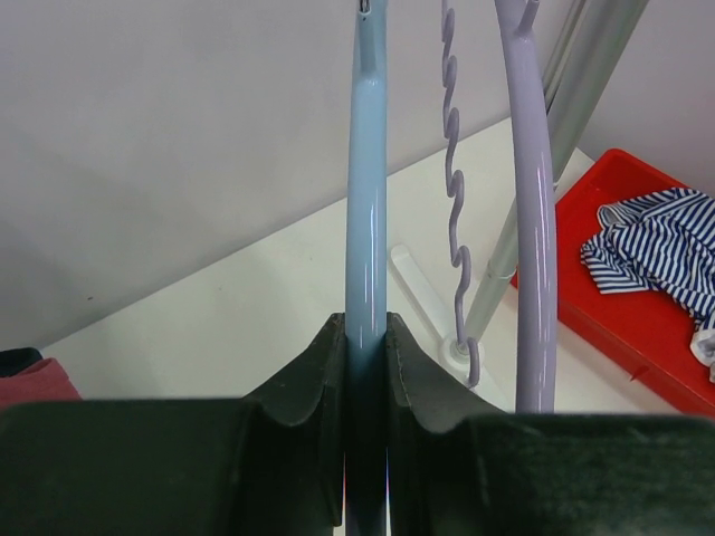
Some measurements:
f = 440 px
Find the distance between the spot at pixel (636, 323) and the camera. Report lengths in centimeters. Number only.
60.9

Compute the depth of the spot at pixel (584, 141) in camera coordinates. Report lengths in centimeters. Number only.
83.5

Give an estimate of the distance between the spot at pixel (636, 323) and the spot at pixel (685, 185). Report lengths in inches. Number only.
8.8

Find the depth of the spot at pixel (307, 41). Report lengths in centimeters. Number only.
48.5

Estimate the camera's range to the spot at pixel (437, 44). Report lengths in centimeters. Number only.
59.9

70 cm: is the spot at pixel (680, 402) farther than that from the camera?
No.

